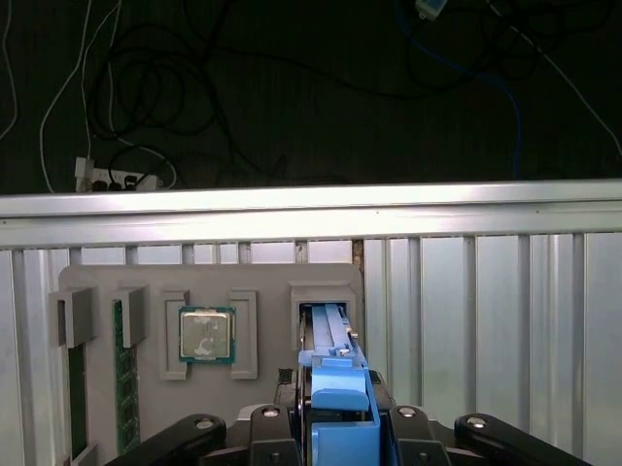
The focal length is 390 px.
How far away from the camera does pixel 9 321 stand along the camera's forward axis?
0.27 m

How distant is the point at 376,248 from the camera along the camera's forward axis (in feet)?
0.89

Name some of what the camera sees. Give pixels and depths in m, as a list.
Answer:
- disk (328, 325): 0.194 m
- processor (205, 335): 0.252 m
- grey tray (263, 282): 0.263 m

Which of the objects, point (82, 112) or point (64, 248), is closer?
point (64, 248)

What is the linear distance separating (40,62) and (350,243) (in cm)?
124.9

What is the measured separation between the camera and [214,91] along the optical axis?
42.67 inches

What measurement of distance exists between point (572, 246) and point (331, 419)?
0.24 metres

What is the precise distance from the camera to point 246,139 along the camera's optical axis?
1089 millimetres

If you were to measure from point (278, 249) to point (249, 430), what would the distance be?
0.17 metres

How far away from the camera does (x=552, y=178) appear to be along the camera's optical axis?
43.73 inches

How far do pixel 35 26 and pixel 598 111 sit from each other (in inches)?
64.39

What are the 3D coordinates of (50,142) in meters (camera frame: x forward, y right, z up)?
(1.093, -0.751, 0.276)

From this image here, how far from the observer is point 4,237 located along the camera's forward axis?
26.7 centimetres

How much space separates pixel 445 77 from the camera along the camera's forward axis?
1091 millimetres

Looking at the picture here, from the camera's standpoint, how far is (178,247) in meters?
0.27

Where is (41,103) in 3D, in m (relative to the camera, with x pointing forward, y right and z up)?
(1.090, -0.774, 0.387)

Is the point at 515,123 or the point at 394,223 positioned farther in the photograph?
the point at 515,123
